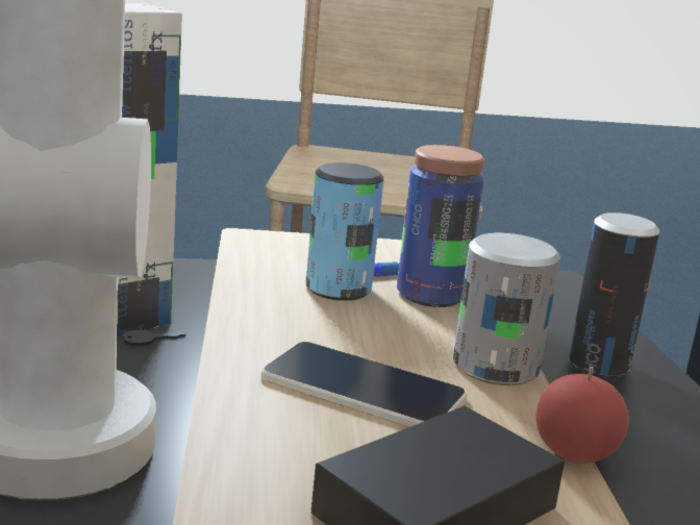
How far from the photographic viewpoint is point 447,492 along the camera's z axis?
22.40 inches

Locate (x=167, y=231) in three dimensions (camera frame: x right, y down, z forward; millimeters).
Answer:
(-153, -26, 811)

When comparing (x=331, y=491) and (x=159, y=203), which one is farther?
(x=159, y=203)

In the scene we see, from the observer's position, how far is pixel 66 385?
1.930 feet

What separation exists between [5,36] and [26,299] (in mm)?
149

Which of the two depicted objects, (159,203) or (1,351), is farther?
(159,203)

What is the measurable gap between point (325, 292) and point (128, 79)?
0.951 feet

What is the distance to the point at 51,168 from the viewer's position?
53.7 cm

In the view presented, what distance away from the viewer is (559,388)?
67.7 cm

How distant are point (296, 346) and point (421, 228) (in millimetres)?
186

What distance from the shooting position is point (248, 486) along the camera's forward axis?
2.033 feet

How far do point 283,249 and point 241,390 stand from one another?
335 mm

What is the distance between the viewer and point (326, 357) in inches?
31.16

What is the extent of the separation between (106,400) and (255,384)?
6.26 inches

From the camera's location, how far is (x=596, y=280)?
0.803 meters

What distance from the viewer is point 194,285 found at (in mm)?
934

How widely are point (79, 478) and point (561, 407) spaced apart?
0.321 metres

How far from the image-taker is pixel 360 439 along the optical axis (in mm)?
690

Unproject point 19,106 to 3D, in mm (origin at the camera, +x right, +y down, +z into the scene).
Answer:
(-183, -86, 536)

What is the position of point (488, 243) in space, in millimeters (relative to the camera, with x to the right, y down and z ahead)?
(112, -16, 787)
